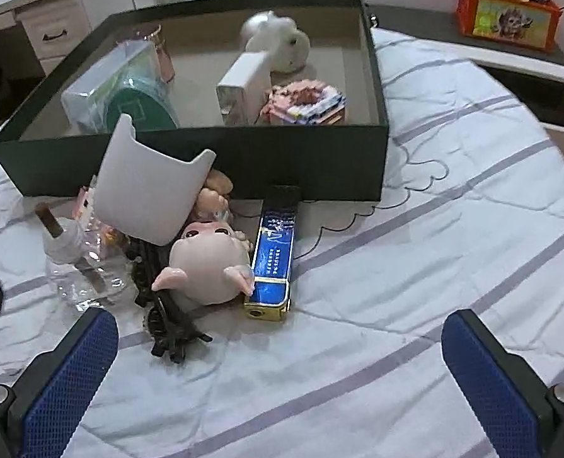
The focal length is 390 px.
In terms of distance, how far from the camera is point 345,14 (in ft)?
1.121

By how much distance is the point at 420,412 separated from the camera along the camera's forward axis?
5.83 inches

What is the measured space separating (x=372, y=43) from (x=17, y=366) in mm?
309

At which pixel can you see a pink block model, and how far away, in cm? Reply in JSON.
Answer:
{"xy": [302, 103], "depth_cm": 26.5}

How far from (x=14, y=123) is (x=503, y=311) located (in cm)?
35.8

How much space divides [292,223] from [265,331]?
0.194 ft

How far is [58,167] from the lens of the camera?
9.19 inches

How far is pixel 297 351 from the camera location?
0.174 metres

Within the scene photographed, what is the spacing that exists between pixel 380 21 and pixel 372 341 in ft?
3.894

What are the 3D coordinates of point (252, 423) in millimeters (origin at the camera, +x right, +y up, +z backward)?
(-13, -85, -154)

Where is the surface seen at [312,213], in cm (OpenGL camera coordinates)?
(1.8, 0.9, -22.6)

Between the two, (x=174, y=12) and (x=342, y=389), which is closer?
(x=342, y=389)

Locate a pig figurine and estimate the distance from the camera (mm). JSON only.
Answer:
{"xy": [208, 263], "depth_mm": 172}

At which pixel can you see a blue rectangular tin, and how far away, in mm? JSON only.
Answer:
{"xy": [275, 253], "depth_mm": 196}

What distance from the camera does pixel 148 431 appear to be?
153 millimetres

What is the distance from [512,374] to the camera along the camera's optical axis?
73mm

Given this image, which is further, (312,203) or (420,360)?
(312,203)

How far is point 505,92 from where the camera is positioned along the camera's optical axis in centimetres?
28.8

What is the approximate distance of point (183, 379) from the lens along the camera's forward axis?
170 millimetres

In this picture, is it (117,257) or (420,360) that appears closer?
(420,360)
